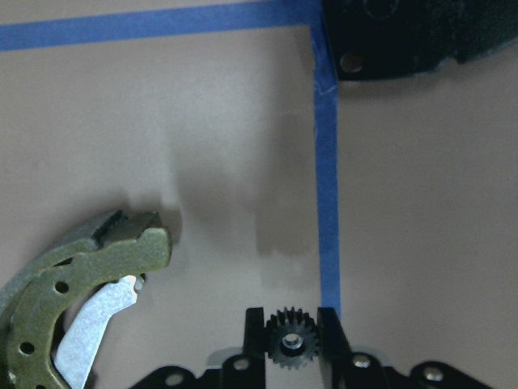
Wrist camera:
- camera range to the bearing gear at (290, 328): 0.15m
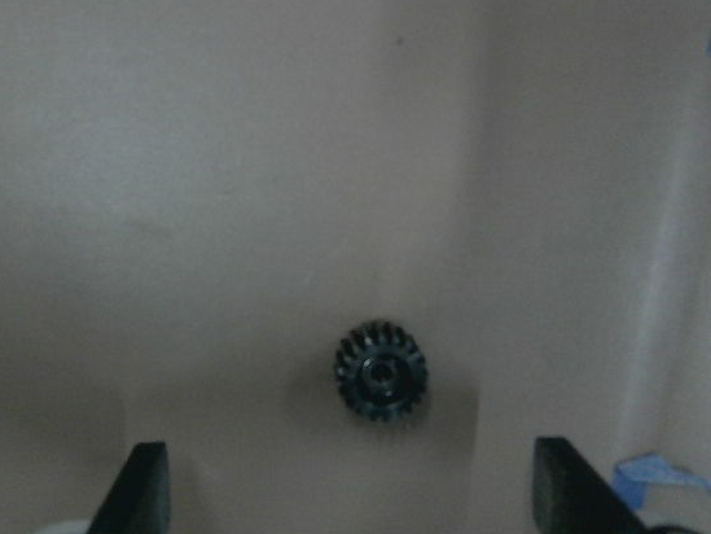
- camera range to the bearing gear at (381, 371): 0.14m
